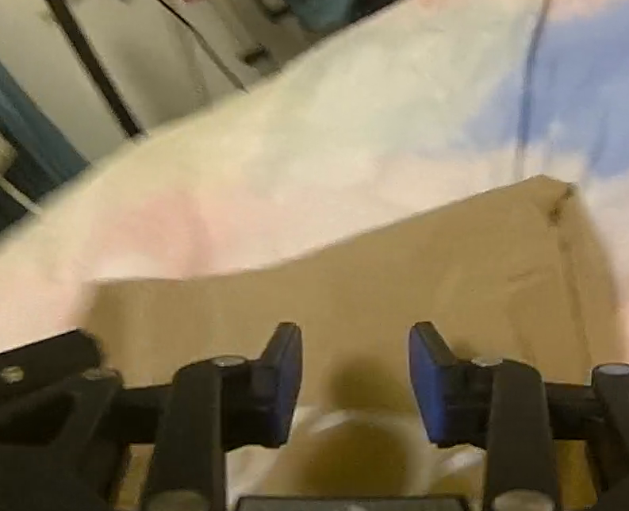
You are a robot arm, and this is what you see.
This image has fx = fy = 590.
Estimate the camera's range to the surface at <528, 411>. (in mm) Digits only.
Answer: 79
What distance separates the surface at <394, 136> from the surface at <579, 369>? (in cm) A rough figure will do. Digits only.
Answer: 22
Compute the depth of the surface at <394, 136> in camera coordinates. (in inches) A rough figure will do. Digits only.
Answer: 14
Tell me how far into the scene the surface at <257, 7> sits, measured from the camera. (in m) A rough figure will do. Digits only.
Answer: 1.14
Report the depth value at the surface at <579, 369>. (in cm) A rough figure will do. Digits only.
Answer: 18
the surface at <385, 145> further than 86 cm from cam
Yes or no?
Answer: No.
